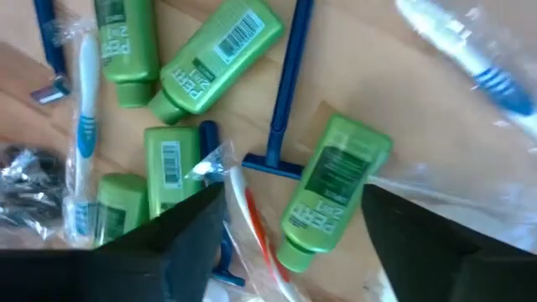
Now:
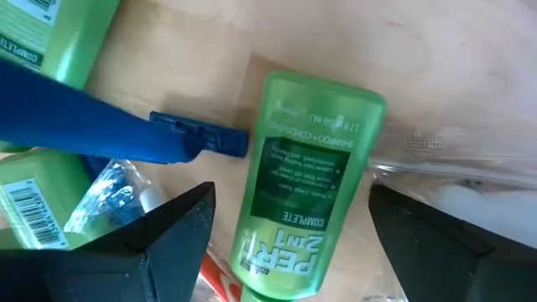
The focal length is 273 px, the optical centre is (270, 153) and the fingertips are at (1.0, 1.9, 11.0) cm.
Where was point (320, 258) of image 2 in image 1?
[339, 225]
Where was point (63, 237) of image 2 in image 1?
[180, 181]
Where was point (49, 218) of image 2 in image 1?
[178, 167]
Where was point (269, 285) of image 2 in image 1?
[304, 237]
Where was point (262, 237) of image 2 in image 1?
[308, 203]
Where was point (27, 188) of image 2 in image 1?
[174, 146]
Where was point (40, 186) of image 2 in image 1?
[181, 147]
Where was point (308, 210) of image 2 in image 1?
[340, 190]
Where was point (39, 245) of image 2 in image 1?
[164, 182]
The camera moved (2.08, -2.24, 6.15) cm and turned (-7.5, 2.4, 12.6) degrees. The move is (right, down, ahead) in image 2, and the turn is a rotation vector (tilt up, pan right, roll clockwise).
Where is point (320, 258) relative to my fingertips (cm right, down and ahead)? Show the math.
Same point in image 1: (339, 225)
Lens distortion: small
Corrected for the turn = (339, 225) rotated by (7.5, -2.4, -12.6) degrees = (335, 173)
Parallax in y = 173 - 258 = -85 px
Pixels from centre = 173 - 153 = 20 px
Depth = (focal length * move down - pixels from centre * move ahead) / parallax = (273 * (-2.24) - 20 * 6.15) / (-85) = (-611.52 - 123) / (-85) = -734.52 / (-85) = 8.6 cm
Right of the camera = (x - centre x) * depth / focal length = (320 - 270) * 8.6 / 273 = 1.6 cm
Down from the camera = (y - centre y) * depth / focal length = (258 - 153) * 8.6 / 273 = 3.3 cm
From the fingertips = (right, down, depth) - fingertips = (1.6, 3.3, 8.6) - (1.0, 1.9, 11.0) = (0.6, 1.4, -2.4) cm
Between the fingers? maybe
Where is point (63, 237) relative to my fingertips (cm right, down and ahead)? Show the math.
Same point in image 1: (180, 181)
Lens distortion: small
Corrected for the turn = (180, 181) rotated by (7.5, -2.4, -12.6) degrees = (173, 166)
Parallax in x = 173 - 63 = 110 px
Pixels from centre = 173 - 270 = -97 px
Depth = (focal length * move right - pixels from centre * move ahead) / parallax = (273 * 2.08 - (-97) * 6.15) / 110 = (567.84 - (-596.55)) / 110 = 1164.39 / 110 = 10.6 cm
Right of the camera ≈ -8.2 cm
Down from the camera ≈ 3.3 cm
From the fingertips = (right, down, depth) - fingertips = (-8.2, 3.3, 10.6) - (1.0, 1.9, 11.0) = (-9.2, 1.4, -0.4) cm
Between the fingers? no
